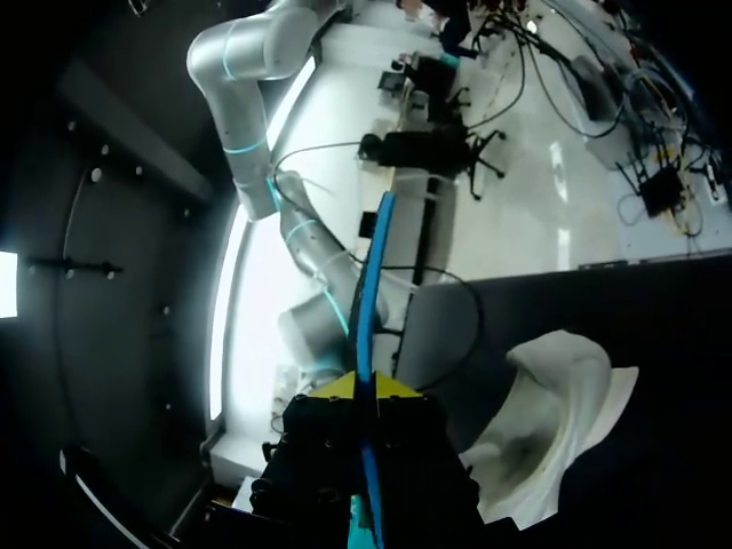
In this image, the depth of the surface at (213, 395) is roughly 2442 millimeters.
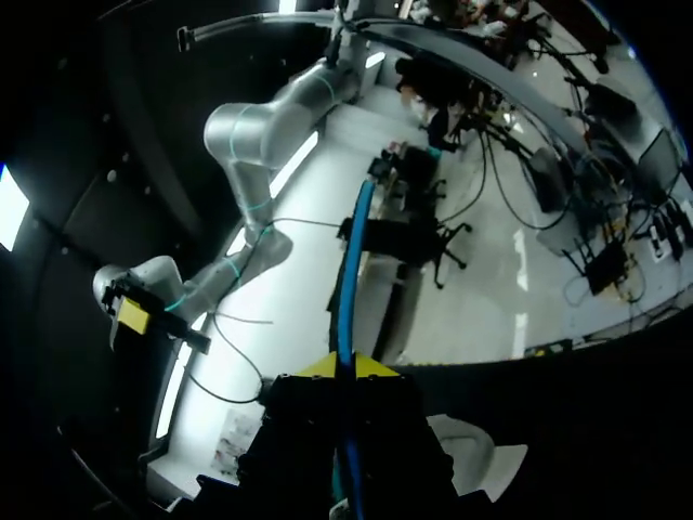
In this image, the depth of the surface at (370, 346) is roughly 3088 millimeters.
